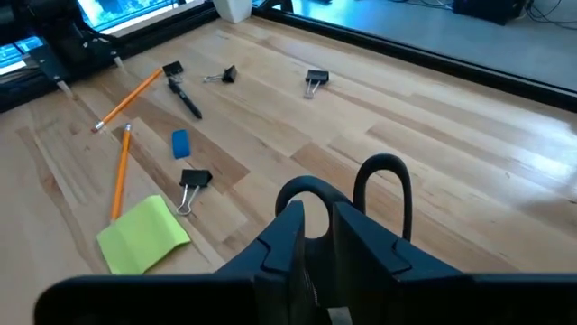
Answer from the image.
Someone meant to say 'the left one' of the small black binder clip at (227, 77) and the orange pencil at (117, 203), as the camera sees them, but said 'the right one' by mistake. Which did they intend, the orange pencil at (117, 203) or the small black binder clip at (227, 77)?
the orange pencil
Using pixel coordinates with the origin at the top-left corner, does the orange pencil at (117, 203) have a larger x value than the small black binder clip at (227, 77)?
no
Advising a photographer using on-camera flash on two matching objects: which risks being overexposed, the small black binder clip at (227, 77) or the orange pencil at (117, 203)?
the orange pencil
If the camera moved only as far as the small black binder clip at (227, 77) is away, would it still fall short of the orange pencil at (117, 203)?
no
